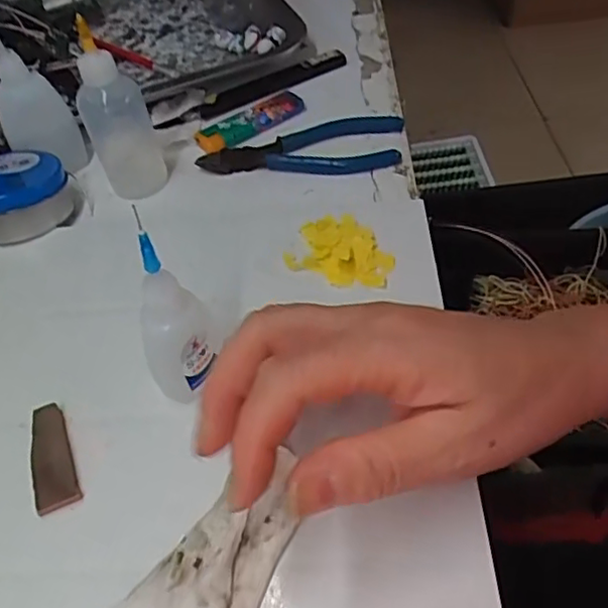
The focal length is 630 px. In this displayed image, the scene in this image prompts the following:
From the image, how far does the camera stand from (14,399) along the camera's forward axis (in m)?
0.300

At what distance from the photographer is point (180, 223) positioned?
1.207 feet

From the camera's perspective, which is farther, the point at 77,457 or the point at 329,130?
the point at 329,130

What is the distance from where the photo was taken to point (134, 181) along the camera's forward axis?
397mm

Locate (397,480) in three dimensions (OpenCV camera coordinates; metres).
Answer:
(0.030, 0.056, 0.198)

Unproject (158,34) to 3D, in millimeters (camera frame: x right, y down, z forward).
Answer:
(-122, -226, 526)

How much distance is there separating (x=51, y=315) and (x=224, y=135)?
0.163m

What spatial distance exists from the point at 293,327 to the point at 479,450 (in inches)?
2.94

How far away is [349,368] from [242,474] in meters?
0.047

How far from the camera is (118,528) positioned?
0.251 metres

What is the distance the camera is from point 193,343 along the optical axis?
0.269 metres

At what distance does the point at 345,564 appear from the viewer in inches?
9.15

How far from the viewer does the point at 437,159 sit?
1.050 meters

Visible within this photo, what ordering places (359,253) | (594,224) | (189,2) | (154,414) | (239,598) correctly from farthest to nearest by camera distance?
1. (594,224)
2. (189,2)
3. (359,253)
4. (154,414)
5. (239,598)

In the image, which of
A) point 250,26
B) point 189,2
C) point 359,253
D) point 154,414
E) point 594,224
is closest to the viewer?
point 154,414

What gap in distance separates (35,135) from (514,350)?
326 mm

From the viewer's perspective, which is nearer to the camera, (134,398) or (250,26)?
(134,398)

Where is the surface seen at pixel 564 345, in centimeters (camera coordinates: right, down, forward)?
(9.2, 1.5, 22.2)

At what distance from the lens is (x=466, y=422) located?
204mm

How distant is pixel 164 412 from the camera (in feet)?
0.929

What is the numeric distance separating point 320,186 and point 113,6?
12.61 inches

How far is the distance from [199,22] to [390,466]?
44.8 cm

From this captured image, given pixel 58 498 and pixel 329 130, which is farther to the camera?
pixel 329 130
